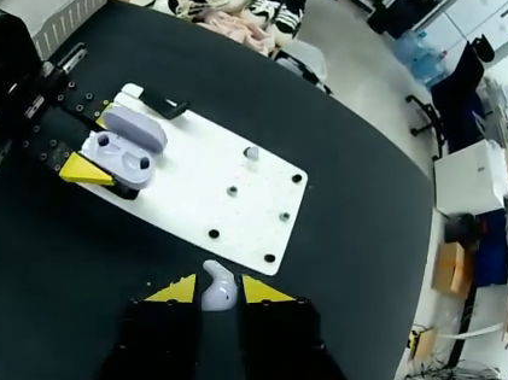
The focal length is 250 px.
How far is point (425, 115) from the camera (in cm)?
188.8
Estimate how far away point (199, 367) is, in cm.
26.6
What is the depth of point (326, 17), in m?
1.836
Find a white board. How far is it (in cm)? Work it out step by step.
Position in the image: (186, 200)
Opposite edges: (173, 233), (223, 128)
Apparent size = √((223 − 173)² + (233 − 128)²) = 116 px
Real size ≈ 15.6 cm
Depth = focal length × real size / apparent size = 250 × 15.6 / 116 = 33.6 cm
